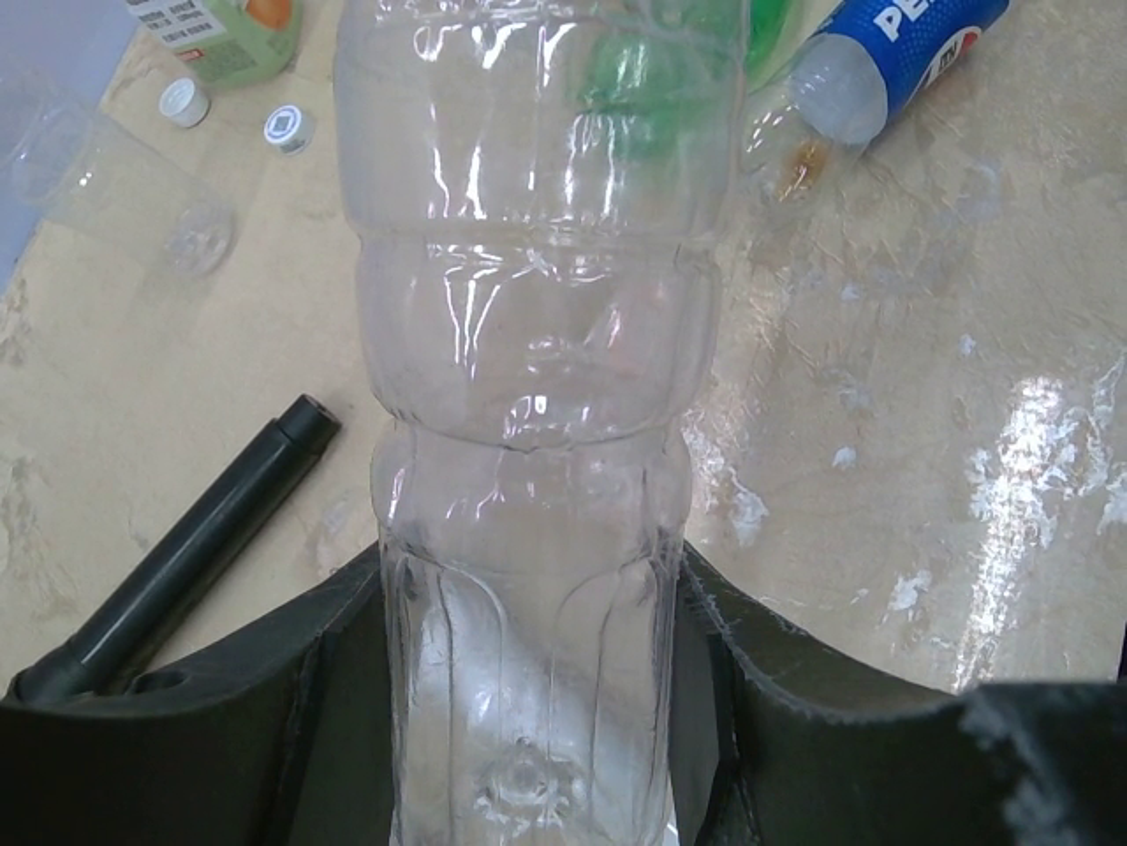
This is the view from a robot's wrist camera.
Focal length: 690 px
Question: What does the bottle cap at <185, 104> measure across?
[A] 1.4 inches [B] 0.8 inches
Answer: A

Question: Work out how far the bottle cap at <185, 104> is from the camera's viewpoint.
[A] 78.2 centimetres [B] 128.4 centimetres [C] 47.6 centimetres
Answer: C

